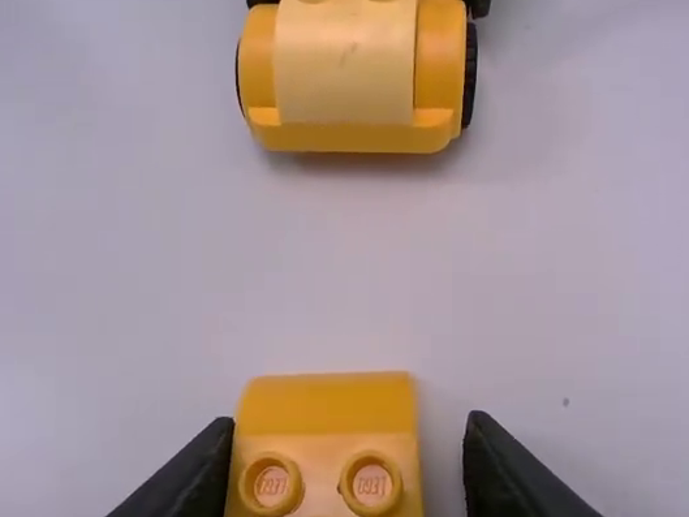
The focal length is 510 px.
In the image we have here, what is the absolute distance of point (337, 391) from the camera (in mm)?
95

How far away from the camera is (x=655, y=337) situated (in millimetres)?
109

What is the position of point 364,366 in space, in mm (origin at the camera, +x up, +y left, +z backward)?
(-24, -4, -114)

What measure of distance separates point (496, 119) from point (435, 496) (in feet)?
0.334

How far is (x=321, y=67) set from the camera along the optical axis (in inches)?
4.64

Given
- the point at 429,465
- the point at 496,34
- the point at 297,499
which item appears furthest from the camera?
the point at 496,34

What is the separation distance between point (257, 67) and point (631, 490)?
12.2cm

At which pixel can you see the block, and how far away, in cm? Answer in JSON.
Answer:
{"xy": [324, 405], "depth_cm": 9.1}

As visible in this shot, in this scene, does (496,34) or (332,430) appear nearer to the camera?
(332,430)

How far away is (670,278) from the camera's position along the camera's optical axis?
11.6cm

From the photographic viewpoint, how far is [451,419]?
106 mm

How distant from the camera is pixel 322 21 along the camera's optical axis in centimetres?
11.6

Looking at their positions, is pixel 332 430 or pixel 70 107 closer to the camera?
pixel 332 430

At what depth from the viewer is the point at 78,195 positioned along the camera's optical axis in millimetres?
150

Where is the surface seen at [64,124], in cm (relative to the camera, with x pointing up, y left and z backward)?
(4.4, 9.2, -16.7)

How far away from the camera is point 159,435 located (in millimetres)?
112

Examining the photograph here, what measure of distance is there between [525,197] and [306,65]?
0.064 metres

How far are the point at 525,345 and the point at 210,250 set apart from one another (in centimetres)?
8.1
